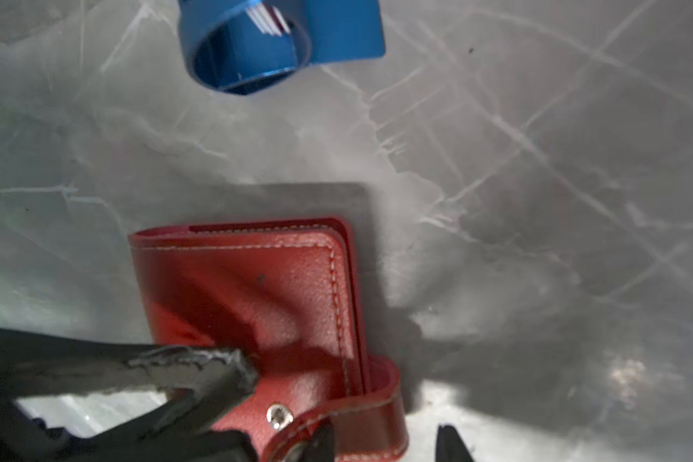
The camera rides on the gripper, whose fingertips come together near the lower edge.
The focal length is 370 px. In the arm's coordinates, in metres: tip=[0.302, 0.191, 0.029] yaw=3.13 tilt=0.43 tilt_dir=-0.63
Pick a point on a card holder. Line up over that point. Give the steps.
Card holder: at (287, 287)
Going straight down, the gripper lands at: (374, 444)
Error right in the picture ≈ -0.027 m
Error up in the picture ≈ 0.036 m
Picture right, in the arm's axes = (cos(yaw), sin(yaw)) = (cos(3.13), sin(3.13)) = (-1.000, 0.012)
Picture up, in the arm's axes = (-sin(yaw), cos(yaw)) = (-0.012, -1.000)
Move = error right × picture right + error up × picture up = -0.027 × (-1.000, 0.012) + 0.036 × (-0.012, -1.000) = (0.027, -0.036) m
Goal = tip + move = (0.302, 0.191) + (0.027, -0.036) = (0.329, 0.155) m
Length of the move = √(0.027² + (-0.036)²) = 0.045 m
Lined up to begin with (within 0.02 m)? 0.045 ≥ 0.02, so no
